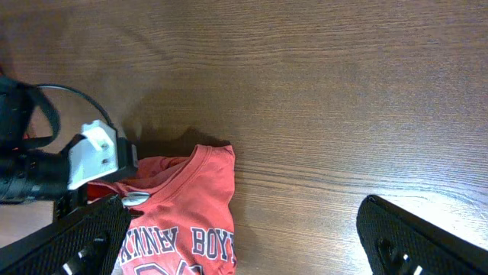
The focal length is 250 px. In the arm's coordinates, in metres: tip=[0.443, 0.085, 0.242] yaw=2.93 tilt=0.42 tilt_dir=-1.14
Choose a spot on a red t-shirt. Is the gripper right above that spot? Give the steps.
Red t-shirt: at (178, 241)
Spot straight below the gripper: (290, 145)
Gap right in the picture ≈ -0.148 m
Gap up in the picture ≈ -0.136 m
Picture right, in the arm's axes = (cos(yaw), sin(yaw)) = (cos(2.93), sin(2.93)) = (-0.978, 0.210)
Picture up, in the arm's axes = (-sin(yaw), cos(yaw)) = (-0.210, -0.978)
Move = gap right · picture right + gap up · picture up = -0.148 · (-0.978, 0.210) + (-0.136) · (-0.210, -0.978) = (0.173, 0.102) m
Target = tip + move = (0.443, 0.085) + (0.173, 0.102) = (0.616, 0.187) m
Distance to move = √(0.173² + 0.102²) = 0.201 m
Lined up (within 0.02 m)? 0.201 ≥ 0.02, so no
